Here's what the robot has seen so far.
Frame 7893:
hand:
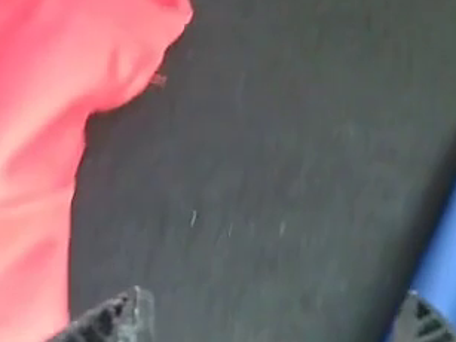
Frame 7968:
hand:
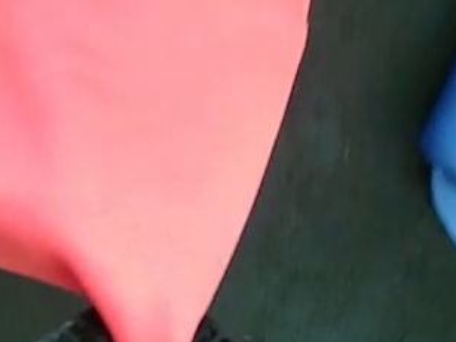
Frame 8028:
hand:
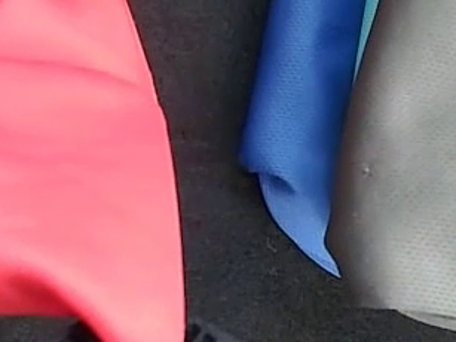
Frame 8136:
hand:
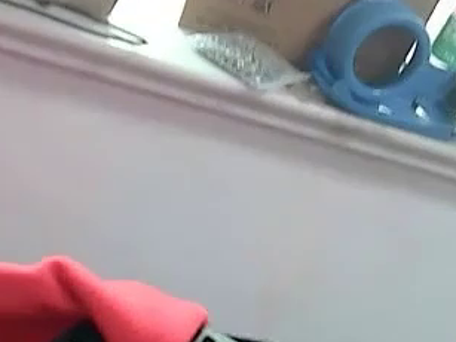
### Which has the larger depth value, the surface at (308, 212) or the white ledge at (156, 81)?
surface at (308, 212)

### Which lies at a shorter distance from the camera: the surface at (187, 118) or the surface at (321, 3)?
surface at (187, 118)

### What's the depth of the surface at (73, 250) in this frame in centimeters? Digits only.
58.6

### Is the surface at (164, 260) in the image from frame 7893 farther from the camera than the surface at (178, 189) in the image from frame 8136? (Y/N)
N

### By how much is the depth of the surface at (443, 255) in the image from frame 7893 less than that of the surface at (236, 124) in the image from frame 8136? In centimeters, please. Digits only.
30.2

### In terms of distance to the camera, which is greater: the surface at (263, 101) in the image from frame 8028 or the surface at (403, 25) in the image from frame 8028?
surface at (263, 101) in the image from frame 8028

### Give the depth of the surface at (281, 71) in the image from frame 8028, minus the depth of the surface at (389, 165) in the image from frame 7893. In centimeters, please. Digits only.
-4.4

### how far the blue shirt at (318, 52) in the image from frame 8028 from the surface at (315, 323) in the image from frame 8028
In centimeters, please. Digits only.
8.7

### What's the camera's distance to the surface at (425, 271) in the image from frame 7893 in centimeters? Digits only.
24.8

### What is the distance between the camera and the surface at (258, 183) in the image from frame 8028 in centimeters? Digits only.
22.3

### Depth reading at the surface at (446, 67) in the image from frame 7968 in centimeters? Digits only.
22.9

